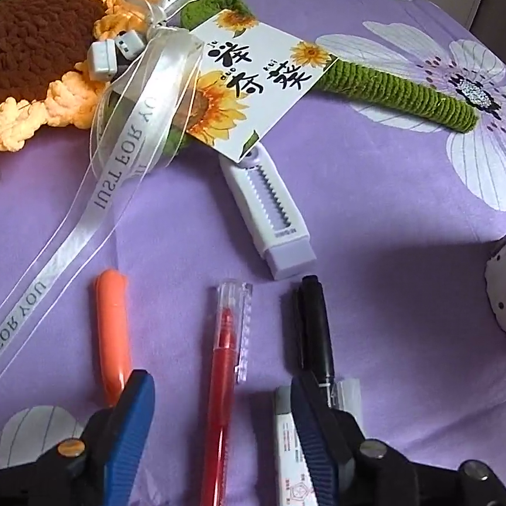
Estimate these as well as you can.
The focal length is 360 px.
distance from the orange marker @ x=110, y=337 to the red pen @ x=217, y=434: 2.4 inches
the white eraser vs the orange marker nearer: the white eraser
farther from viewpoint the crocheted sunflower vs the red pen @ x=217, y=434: the crocheted sunflower
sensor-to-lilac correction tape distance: 6.3 inches
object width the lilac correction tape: 1.0 inches
